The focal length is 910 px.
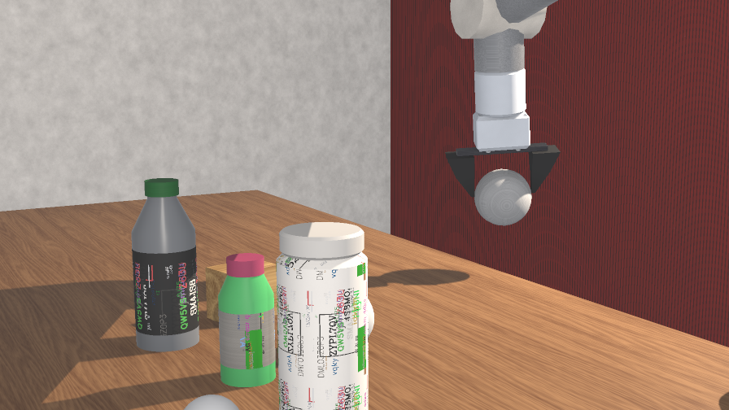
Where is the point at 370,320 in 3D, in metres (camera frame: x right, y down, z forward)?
(0.005, 0.102, 0.800)

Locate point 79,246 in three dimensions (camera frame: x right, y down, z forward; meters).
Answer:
(-0.391, 0.057, 1.251)

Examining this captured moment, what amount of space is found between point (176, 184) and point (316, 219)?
0.64 m

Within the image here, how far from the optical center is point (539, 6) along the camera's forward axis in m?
0.94

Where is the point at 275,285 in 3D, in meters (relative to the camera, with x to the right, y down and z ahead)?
(-0.090, 0.081, 0.917)

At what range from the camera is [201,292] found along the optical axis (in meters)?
1.01

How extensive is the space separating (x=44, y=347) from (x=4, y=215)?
2.440ft

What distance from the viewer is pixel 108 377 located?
2.456 ft

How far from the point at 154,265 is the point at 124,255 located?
0.42m

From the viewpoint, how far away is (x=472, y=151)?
105.0 cm

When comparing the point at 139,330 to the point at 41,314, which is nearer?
the point at 139,330

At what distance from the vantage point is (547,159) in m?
1.04

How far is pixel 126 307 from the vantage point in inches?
37.50

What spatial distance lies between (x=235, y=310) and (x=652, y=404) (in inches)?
12.87

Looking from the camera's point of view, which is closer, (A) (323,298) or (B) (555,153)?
(A) (323,298)

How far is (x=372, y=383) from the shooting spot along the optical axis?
0.73 m

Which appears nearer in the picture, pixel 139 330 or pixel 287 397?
pixel 287 397

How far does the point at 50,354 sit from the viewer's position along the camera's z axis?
808mm

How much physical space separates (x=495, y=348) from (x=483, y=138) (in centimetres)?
29.7

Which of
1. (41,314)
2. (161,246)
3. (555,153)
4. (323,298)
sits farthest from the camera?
(555,153)

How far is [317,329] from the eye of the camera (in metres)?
0.58

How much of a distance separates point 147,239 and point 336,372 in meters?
0.28

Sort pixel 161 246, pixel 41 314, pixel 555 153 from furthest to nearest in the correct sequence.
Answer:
pixel 555 153, pixel 41 314, pixel 161 246
